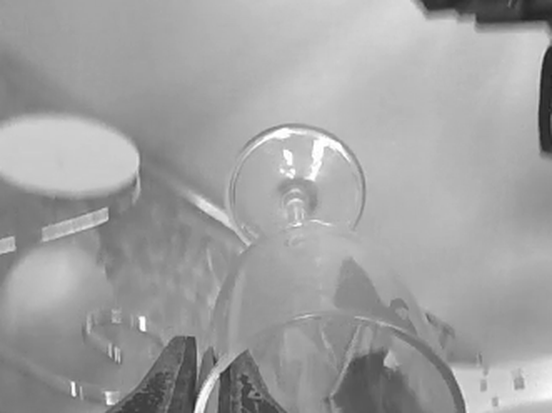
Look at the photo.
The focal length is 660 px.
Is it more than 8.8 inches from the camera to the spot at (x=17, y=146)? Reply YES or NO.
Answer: YES
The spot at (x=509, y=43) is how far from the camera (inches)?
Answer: ~27.9 inches
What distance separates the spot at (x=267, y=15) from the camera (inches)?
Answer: ~31.5 inches
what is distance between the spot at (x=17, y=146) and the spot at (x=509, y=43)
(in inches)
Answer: ~21.7 inches
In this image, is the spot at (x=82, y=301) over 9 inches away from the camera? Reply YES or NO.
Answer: YES
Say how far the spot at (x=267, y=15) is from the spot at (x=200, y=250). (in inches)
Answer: ~11.6 inches
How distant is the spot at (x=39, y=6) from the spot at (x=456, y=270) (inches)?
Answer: ~26.6 inches
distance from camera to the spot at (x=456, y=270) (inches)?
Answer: ~33.3 inches
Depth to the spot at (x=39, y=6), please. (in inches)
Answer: ~36.6 inches
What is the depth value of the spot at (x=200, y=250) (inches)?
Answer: ~32.3 inches
